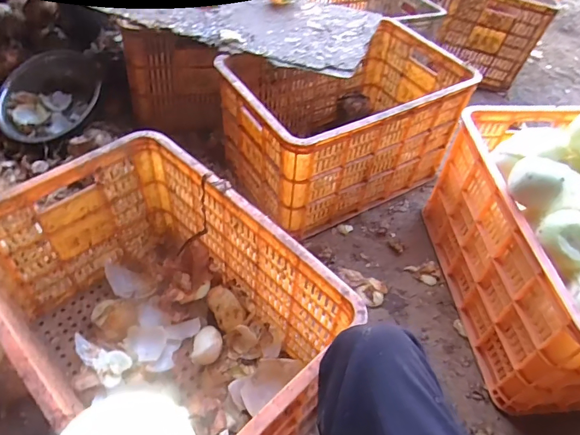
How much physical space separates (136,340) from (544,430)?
0.743 m

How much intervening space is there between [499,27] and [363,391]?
131.9 centimetres

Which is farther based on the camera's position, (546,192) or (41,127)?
(41,127)

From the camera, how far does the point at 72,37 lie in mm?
1404

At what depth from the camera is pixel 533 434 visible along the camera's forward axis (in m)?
0.754

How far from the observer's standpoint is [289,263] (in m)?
0.649

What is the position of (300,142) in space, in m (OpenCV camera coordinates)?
(0.019, -0.136, 0.787)

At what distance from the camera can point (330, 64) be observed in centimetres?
93.5

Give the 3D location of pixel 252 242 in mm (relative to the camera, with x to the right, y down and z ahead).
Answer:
(-60, 40, 701)

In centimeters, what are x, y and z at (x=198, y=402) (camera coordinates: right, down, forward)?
(-15.9, 32.2, 75.7)

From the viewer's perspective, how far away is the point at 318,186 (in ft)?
2.995

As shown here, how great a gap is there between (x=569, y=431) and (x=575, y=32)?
176.3 centimetres

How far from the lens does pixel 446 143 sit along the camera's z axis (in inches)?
42.13

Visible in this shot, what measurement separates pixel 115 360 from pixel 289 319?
31.6cm

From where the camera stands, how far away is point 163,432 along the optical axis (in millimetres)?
291

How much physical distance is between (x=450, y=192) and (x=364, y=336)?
563 mm

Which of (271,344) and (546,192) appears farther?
(271,344)

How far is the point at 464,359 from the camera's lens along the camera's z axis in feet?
2.817

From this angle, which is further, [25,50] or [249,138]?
[25,50]

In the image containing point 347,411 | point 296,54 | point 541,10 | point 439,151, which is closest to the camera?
point 347,411

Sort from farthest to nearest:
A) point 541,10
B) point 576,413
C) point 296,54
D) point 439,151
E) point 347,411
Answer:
point 541,10, point 439,151, point 296,54, point 576,413, point 347,411

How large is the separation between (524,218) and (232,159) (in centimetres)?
66.0

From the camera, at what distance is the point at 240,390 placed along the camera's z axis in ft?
2.425
